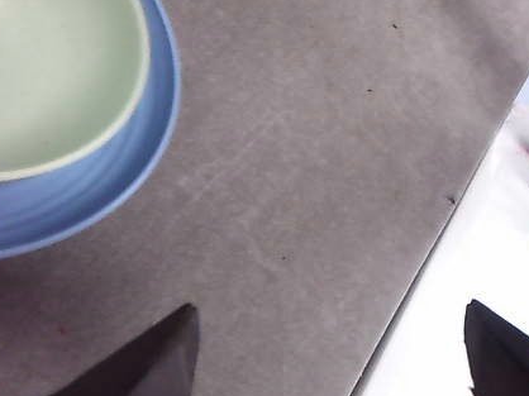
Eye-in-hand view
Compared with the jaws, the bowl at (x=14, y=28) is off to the left.
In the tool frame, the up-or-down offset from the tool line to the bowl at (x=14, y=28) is 0.042 metres up.
